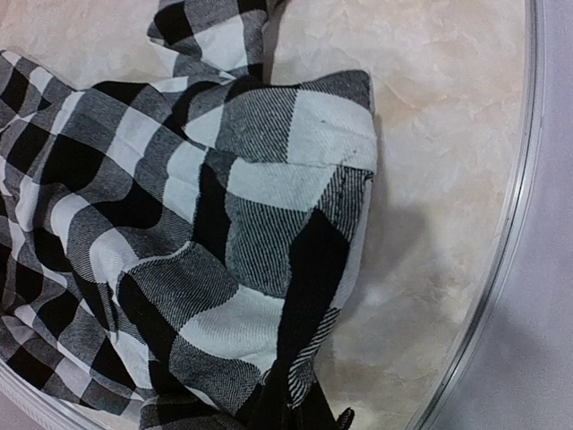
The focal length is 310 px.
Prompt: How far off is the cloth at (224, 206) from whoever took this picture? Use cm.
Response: Somewhere near 16.4 cm.

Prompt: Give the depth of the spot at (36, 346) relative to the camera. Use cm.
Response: Roughly 20.0 cm from the viewpoint.

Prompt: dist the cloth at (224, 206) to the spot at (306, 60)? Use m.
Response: About 0.114 m apart.

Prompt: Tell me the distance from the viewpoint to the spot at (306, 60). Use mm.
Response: Somewhere near 190 mm.

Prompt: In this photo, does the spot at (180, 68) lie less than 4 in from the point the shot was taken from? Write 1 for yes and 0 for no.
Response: 0

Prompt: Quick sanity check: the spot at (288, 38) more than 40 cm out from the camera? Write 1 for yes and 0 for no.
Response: 0

